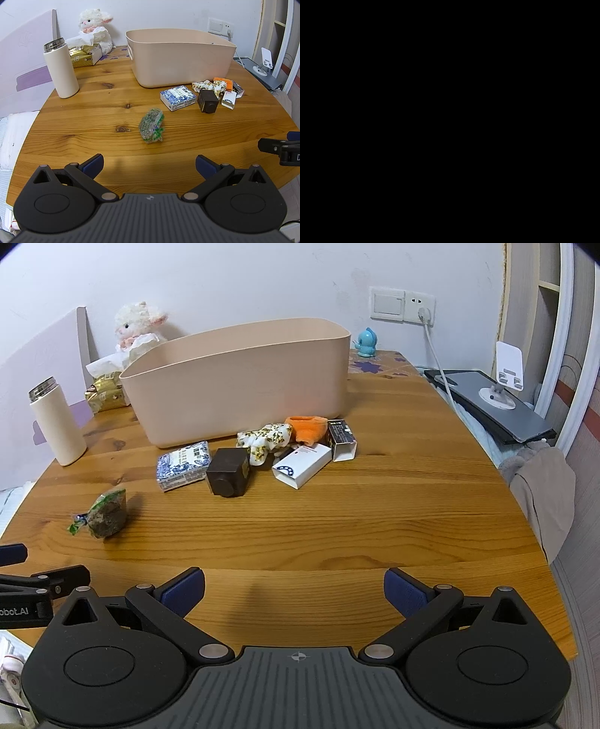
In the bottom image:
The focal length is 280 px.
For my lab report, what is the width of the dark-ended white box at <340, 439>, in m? approx. 0.028 m
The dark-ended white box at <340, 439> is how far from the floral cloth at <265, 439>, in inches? approx. 3.2 in
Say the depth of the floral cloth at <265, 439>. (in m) approx. 0.277 m
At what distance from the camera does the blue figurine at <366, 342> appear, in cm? approx. 55.5 cm
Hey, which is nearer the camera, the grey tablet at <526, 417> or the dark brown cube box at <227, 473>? the dark brown cube box
